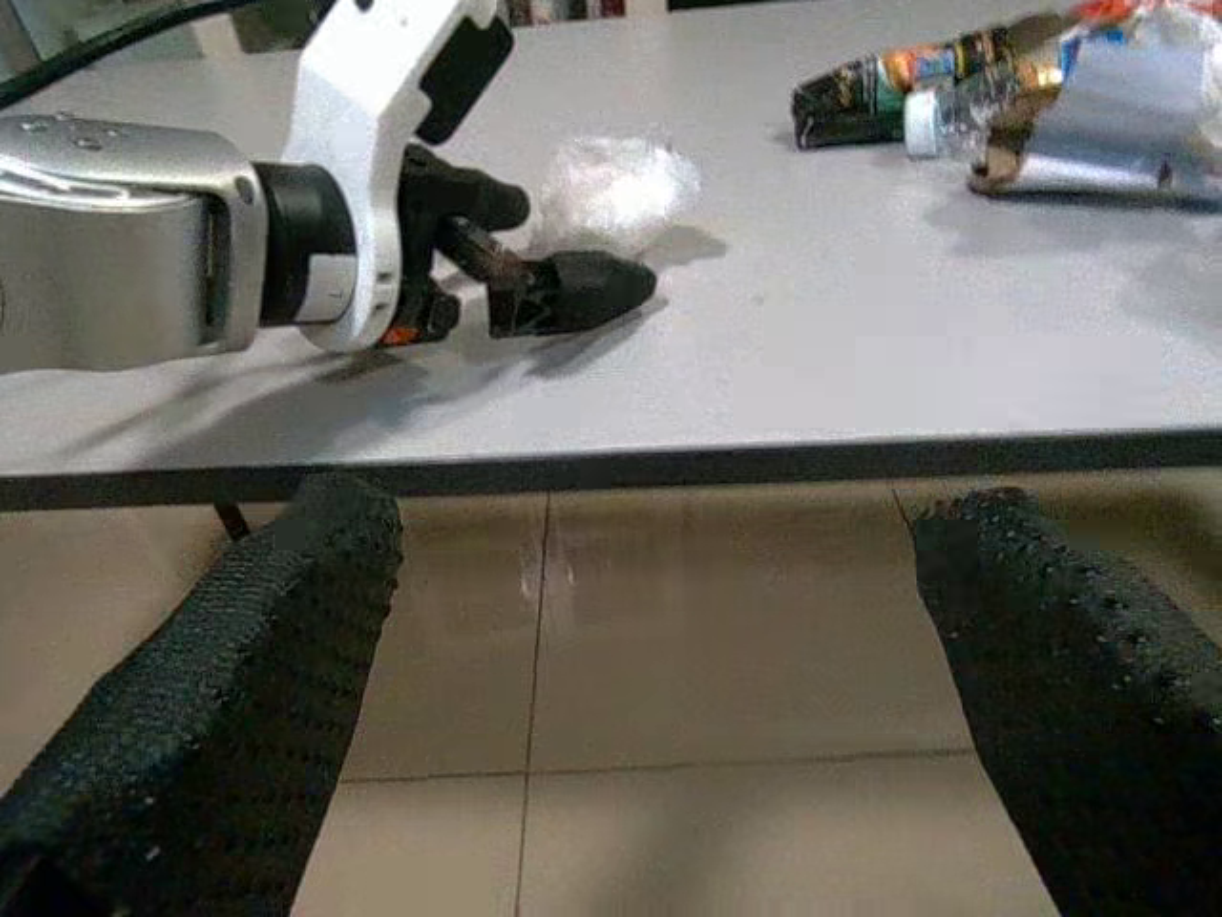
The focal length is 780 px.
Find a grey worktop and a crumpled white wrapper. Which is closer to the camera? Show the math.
Grey worktop: at (804, 365), depth ≈ 26.1 cm
Crumpled white wrapper: at (611, 188), depth ≈ 29.4 cm
Comparison: 26.1 < 29.4
Closer: grey worktop
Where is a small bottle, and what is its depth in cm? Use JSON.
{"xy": [965, 113], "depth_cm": 38.2}
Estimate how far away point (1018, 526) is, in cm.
8.2
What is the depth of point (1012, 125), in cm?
32.6
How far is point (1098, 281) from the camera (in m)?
0.285
